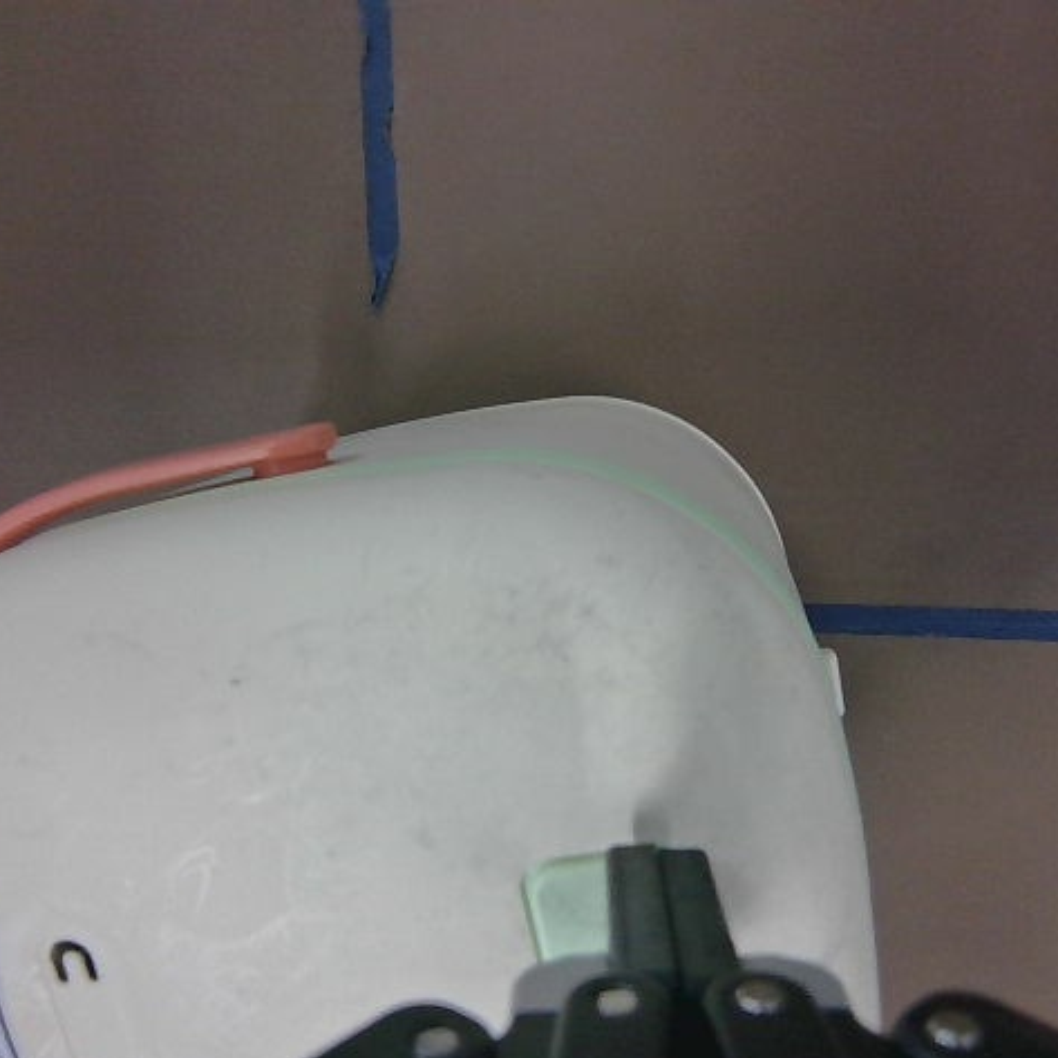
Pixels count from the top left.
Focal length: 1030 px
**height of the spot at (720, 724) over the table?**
7 in.

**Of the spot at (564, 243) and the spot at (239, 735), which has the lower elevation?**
The spot at (564, 243).

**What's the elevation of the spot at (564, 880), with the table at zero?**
7 in.

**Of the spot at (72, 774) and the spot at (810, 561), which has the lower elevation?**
The spot at (810, 561).

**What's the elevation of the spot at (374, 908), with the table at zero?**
7 in.

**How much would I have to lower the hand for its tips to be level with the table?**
7 in.

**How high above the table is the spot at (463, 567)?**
7 in.

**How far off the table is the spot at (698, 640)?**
7 in.

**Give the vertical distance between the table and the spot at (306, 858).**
7 in.

